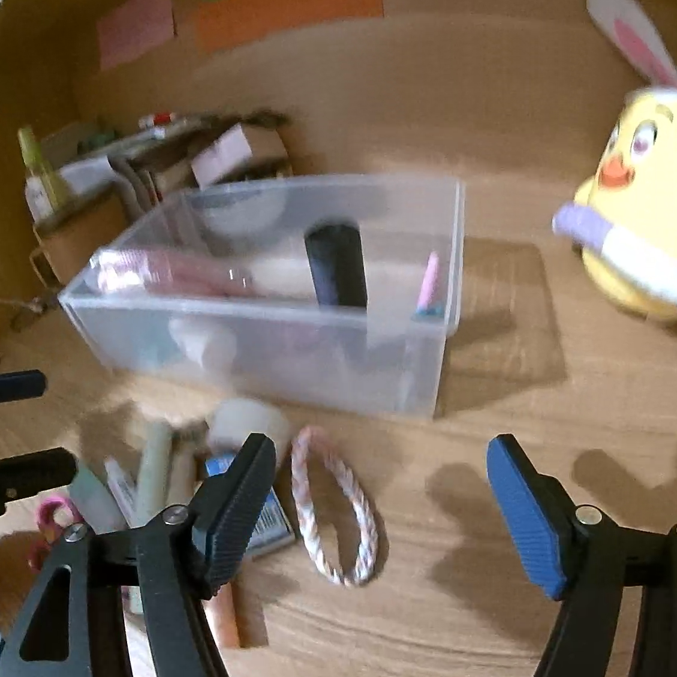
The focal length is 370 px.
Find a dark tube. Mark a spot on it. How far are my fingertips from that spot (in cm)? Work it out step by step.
Where the fingertips would meet: at (382, 450), depth ~ 12.9 cm
Dark tube: at (336, 265), depth ~ 16.1 cm
Forward = object depth - fingertip depth = 16.1 - 12.9 = 3.2 cm
Right of the fingertips ~ -2.0 cm
Down from the fingertips ~ -7.3 cm
Distance = sqrt(forward**2 + right**2 + down**2) = sqrt(3.2**2 + (-2.0)**2 + (-7.3)**2) = 8.2 cm
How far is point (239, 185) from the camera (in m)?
0.28
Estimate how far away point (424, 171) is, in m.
0.34
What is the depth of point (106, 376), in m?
0.24
